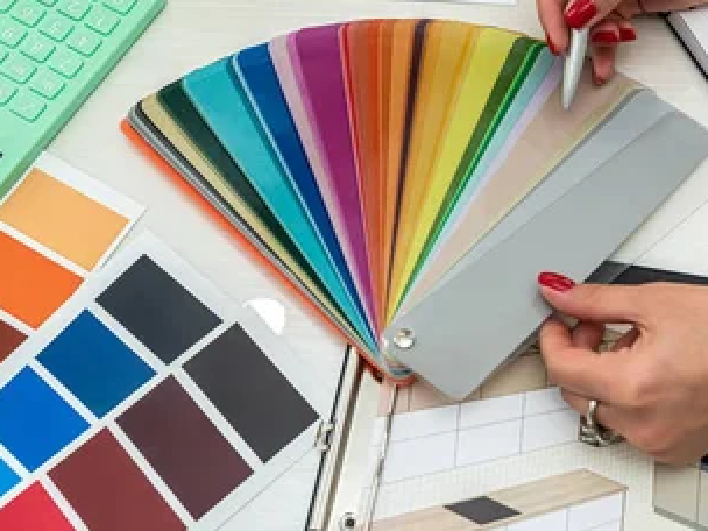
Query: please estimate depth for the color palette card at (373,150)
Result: about 77.5 cm
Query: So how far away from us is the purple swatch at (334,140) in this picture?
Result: about 77.8 cm
